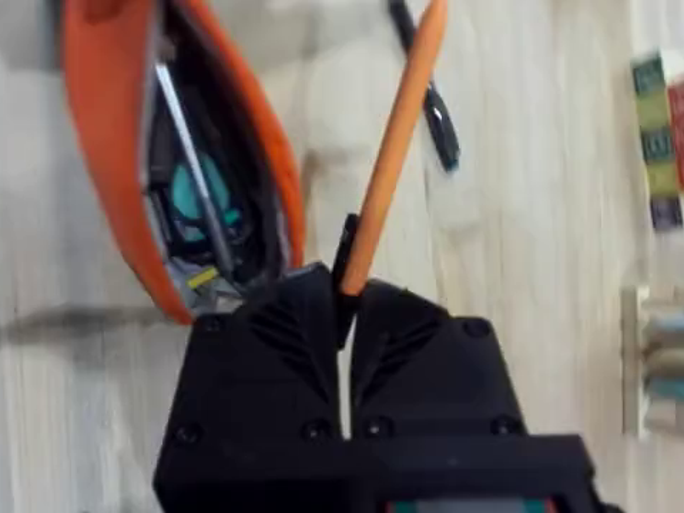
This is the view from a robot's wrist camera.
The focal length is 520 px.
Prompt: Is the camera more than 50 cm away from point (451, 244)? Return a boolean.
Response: False

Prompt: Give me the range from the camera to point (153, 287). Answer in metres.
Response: Looks like 0.288 m.

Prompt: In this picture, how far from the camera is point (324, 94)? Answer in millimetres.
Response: Close to 362 mm.

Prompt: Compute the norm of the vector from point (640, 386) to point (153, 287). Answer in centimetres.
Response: That's roughly 40.6 cm.

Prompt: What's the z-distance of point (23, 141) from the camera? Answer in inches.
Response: That's 11.6 in.

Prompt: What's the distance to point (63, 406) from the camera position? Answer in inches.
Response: It's about 11.9 in away.

